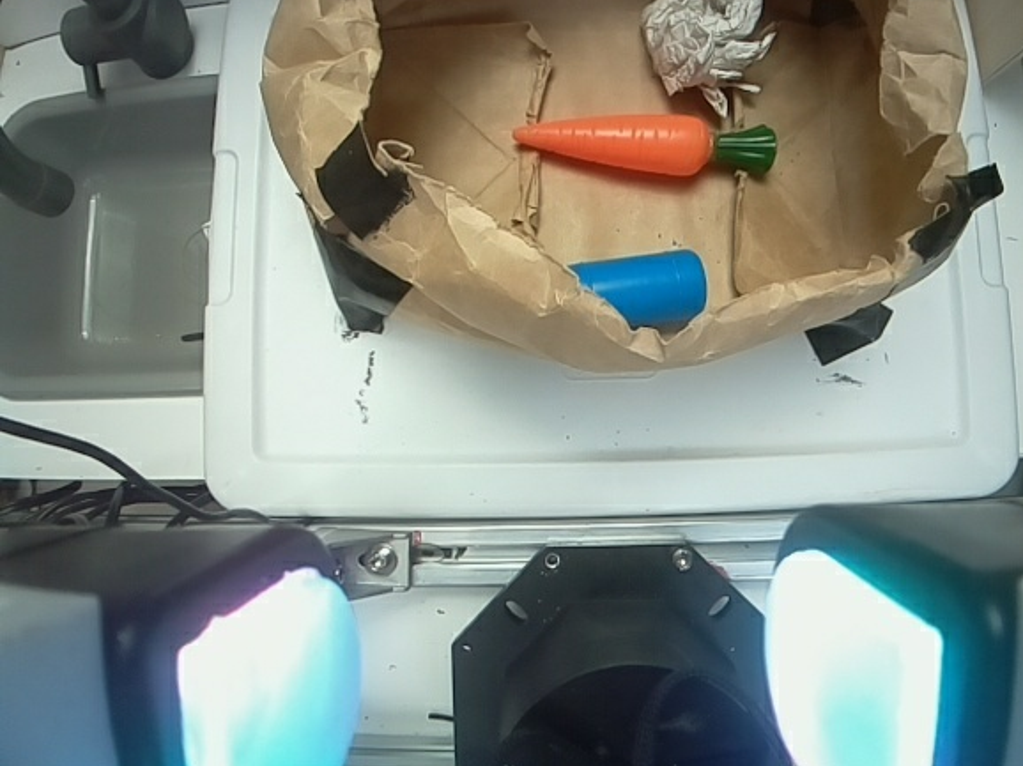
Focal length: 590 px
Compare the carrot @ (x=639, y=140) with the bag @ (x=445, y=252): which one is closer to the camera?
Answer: Looks like the bag.
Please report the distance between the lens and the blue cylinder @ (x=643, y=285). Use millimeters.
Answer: That's 269 millimeters.
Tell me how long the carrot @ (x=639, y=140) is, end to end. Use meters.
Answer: About 0.126 meters, I think.
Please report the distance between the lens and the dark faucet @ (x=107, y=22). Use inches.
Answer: Roughly 11.9 inches.
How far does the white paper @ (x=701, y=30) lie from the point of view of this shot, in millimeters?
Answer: 257 millimeters from the camera.
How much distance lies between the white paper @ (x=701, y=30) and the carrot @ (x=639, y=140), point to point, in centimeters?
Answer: Straight line: 5.5 centimeters.
